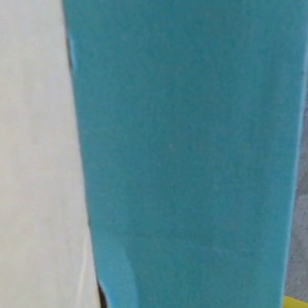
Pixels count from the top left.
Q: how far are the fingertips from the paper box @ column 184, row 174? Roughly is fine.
6 cm.

